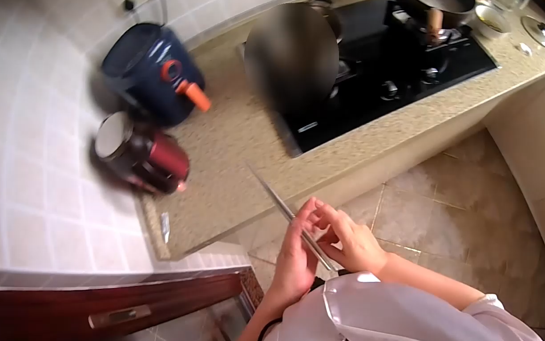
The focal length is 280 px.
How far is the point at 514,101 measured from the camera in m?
1.024

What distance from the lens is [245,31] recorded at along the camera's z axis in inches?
32.87

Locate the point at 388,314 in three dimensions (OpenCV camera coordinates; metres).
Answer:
(0.115, 0.147, 0.234)

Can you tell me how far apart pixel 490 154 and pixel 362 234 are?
1651mm

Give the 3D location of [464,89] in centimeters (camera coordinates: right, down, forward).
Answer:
(56.0, -25.9, 65.1)

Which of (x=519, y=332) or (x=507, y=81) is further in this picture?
(x=507, y=81)

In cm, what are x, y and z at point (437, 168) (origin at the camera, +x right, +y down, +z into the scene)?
(98.2, -2.6, 143.2)

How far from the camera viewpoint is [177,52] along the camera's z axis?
0.627 meters

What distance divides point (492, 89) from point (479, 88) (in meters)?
0.049

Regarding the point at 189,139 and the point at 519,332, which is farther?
the point at 189,139

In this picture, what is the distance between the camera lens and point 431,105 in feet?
2.143

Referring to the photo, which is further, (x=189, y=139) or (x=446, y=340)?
(x=189, y=139)

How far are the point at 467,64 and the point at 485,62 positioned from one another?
79 mm

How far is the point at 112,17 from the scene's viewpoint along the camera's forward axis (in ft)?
1.964

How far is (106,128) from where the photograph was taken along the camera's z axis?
1.741 feet

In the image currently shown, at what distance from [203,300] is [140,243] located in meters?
0.479

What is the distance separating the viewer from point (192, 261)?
816 millimetres

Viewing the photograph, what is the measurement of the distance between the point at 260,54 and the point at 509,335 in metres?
0.808

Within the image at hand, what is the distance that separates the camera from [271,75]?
0.714 meters

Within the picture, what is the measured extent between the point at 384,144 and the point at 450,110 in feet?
0.792

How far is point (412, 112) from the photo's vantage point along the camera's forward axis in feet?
2.146
